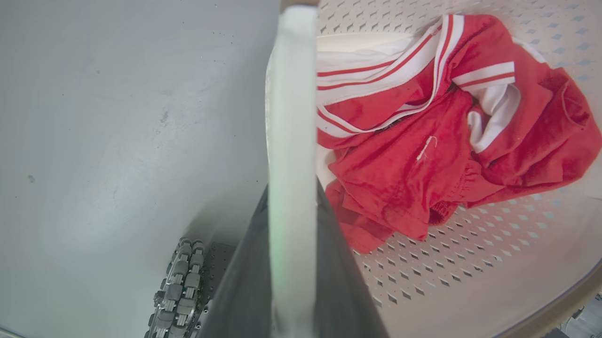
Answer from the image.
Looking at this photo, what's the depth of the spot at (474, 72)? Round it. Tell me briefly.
Its depth is about 21 cm.
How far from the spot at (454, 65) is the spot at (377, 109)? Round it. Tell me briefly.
Roughly 8 cm.
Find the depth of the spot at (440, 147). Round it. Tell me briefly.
Somewhere near 23 cm.
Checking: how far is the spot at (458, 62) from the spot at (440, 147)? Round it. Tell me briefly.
It's about 8 cm.
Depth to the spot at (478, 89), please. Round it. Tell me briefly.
Looks like 21 cm.
